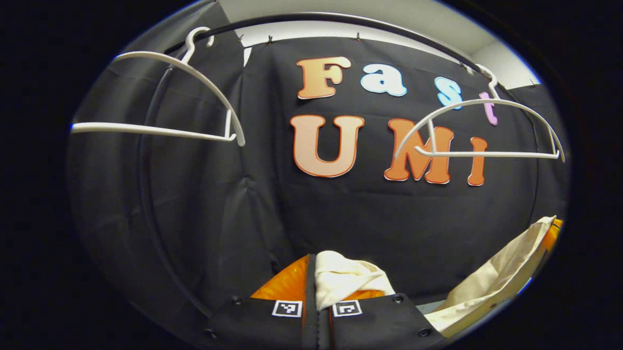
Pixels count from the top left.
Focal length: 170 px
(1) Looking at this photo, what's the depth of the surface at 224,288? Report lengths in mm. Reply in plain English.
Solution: The photo places the surface at 224,288 at a depth of 489 mm.
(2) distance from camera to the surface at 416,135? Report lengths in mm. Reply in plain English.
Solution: From the lens, the surface at 416,135 is about 599 mm away.
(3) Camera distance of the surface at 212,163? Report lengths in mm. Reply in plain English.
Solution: The surface at 212,163 appears at a camera distance of 568 mm.
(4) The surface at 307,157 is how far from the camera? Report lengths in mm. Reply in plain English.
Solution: The surface at 307,157 sits 740 mm from the camera.
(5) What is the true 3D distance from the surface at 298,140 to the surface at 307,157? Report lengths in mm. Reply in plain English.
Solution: Measured in 3D, the distance from the surface at 298,140 to the surface at 307,157 is 96 mm.
